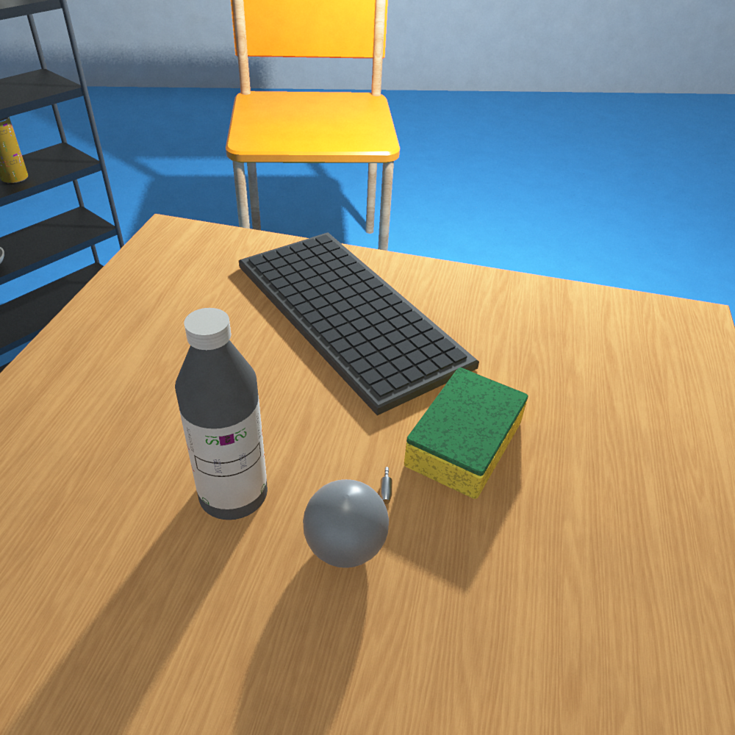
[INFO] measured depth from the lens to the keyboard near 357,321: 73.3 centimetres.
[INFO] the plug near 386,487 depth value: 57.3 centimetres.
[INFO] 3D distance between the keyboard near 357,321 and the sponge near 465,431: 20.5 centimetres.
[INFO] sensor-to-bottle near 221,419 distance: 47.5 centimetres.
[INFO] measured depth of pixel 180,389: 47.4 centimetres.
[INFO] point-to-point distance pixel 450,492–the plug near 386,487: 5.9 centimetres.
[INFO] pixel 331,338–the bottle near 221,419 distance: 25.2 centimetres.
